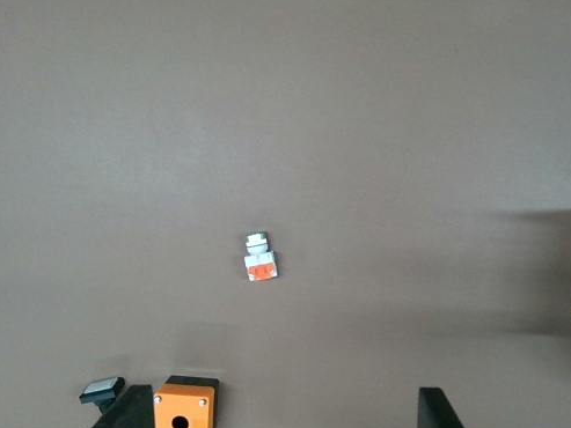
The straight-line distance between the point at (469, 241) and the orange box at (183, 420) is 452 millimetres.
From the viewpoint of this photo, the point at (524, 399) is 601 millimetres away.
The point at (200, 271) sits 625 millimetres from the camera.
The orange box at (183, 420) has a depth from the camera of 574 millimetres.
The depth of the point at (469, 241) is 604 millimetres.
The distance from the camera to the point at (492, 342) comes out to 603 millimetres.
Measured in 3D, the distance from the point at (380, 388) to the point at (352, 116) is 380 millimetres.
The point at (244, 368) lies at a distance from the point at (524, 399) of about 401 millimetres.
